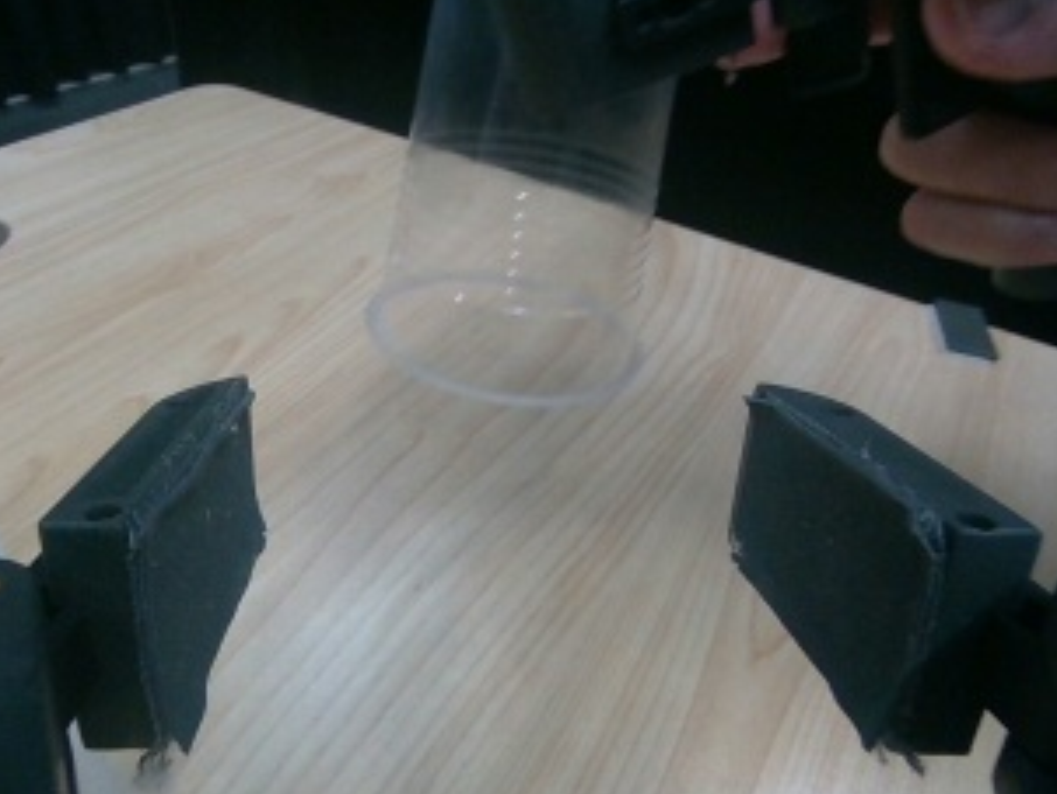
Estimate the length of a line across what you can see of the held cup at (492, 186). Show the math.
Physical span ≈ 5.5 cm
Edge pixels: (403, 173), (652, 211)
Apparent span = √((652 − 403)² + (211 − 173)²) = 252 px
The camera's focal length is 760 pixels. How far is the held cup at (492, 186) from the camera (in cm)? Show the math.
Depth = focal length × physical span ÷ apparent span = 760 × 5.5 ÷ 252 = 16.6 cm
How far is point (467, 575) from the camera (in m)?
0.230
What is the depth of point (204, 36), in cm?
137.1
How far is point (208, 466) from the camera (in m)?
0.079
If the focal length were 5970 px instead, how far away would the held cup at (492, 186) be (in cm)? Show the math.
Depth = focal length × physical span ÷ apparent span = 5970 × 5.5 ÷ 252 = 130.3 cm
